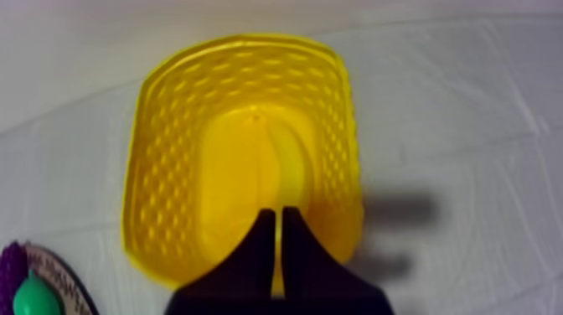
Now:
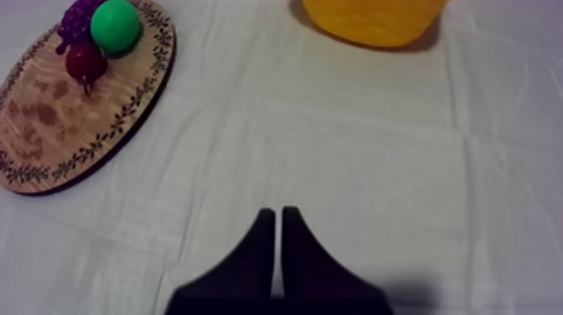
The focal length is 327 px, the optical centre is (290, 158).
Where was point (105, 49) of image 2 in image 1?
out of view
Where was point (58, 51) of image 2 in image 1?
out of view
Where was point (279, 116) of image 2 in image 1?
out of view
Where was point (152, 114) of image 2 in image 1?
out of view
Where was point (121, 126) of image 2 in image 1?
out of view
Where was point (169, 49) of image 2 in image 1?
out of view
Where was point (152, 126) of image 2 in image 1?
out of view
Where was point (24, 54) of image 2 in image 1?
out of view
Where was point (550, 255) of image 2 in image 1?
out of view
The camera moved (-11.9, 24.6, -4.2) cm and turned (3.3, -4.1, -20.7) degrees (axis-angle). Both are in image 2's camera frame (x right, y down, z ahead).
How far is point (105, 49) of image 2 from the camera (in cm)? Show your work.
Match in image 1: out of view, so can't triangulate
Estimated depth ≈ 32.5 cm
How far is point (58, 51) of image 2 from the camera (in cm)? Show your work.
Match in image 1: out of view, so can't triangulate
Estimated depth ≈ 33.5 cm
